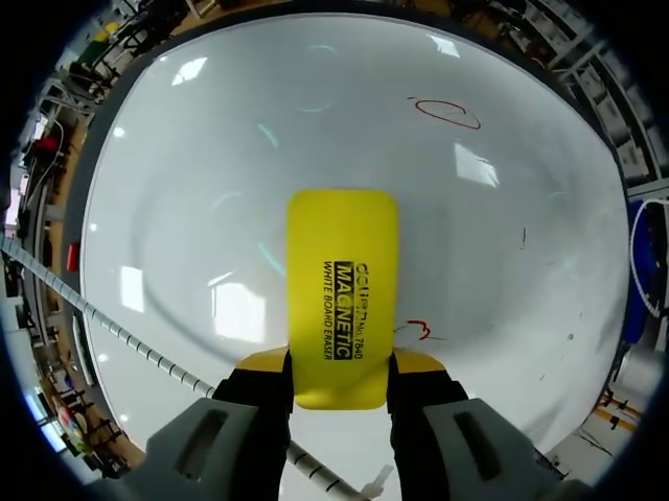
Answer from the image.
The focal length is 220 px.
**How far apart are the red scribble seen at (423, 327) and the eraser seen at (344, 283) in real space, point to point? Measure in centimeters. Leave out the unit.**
6.8

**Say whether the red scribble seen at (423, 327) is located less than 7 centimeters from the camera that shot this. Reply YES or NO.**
NO.

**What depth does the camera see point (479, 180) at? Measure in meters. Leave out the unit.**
0.123

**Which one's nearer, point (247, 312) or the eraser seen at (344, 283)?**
eraser seen at (344, 283)

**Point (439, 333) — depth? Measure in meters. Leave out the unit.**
0.120

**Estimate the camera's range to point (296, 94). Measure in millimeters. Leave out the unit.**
127

